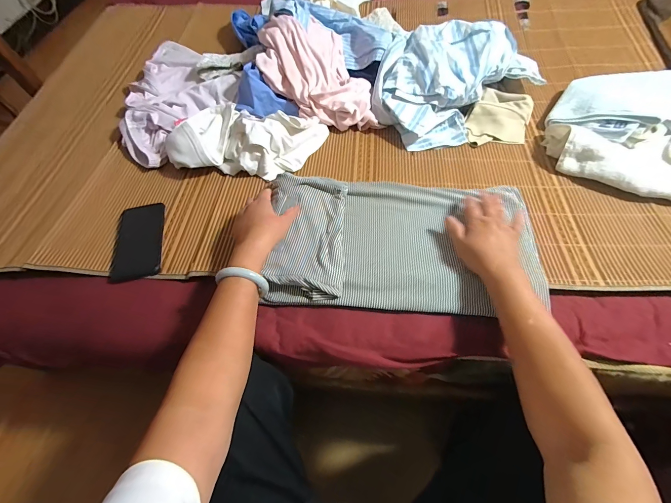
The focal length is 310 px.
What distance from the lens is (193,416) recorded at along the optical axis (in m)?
0.334

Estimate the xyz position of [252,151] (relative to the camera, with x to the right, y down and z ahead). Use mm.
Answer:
(-163, -197, 612)

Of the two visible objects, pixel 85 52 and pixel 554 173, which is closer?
pixel 554 173

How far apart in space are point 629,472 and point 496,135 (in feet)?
2.028

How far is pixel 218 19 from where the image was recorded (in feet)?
3.214

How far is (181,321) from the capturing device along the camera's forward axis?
53.9 cm

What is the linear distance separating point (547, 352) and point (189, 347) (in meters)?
0.424

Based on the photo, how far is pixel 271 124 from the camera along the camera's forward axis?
0.627 m

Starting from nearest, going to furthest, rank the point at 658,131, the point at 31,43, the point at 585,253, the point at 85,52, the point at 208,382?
the point at 208,382
the point at 585,253
the point at 658,131
the point at 85,52
the point at 31,43

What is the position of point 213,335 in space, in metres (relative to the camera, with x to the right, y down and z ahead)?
(-0.153, 0.106, 0.393)

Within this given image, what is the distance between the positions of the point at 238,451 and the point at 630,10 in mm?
1423

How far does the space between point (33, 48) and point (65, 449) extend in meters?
2.323

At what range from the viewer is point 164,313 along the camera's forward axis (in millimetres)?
522

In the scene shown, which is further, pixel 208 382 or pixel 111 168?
pixel 111 168

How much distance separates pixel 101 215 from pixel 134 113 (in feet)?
0.803

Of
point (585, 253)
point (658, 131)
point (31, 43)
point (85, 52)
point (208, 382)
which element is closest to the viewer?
point (208, 382)

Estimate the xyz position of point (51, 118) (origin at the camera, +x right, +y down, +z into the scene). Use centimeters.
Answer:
(-72.0, -33.7, 78.9)

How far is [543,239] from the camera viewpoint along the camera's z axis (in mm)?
534

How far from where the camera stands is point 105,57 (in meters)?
0.914

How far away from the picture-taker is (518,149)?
0.655 m

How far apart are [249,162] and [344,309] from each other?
0.355 metres

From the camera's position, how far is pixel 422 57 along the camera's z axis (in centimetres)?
66.2

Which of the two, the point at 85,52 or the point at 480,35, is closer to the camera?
the point at 480,35
